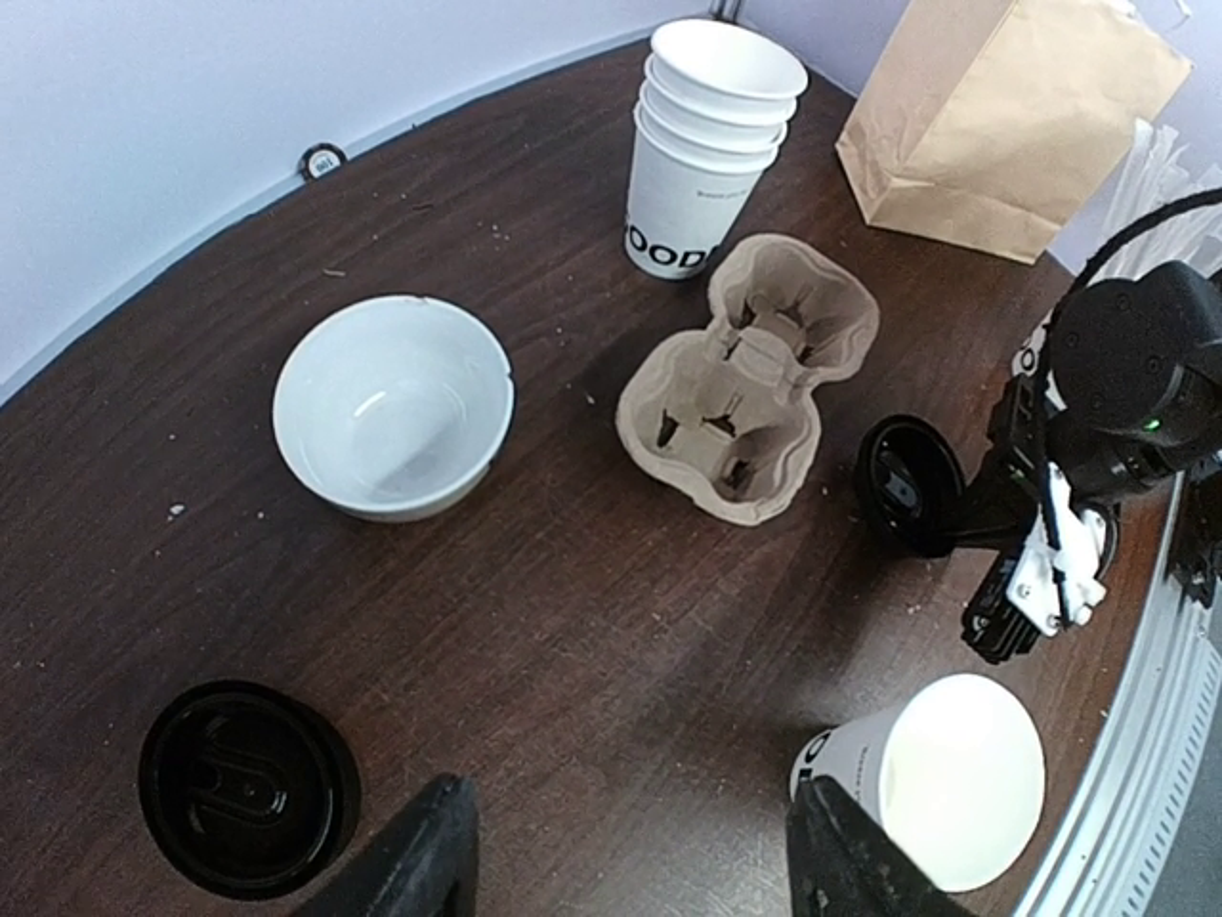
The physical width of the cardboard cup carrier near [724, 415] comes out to 9 cm.
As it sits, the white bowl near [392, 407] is 6 cm tall.
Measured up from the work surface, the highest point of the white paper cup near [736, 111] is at 15 cm.
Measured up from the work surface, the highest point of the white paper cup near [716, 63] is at 16 cm.
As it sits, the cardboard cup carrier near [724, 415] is 5 cm tall.
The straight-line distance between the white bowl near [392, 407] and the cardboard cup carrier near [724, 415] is 19 cm.
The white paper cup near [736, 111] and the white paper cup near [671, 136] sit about 4 cm from each other.
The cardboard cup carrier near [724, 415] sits 38 cm from the camera.
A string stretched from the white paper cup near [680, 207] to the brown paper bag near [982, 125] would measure 27 cm.
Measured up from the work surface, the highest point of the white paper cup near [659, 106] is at 14 cm.
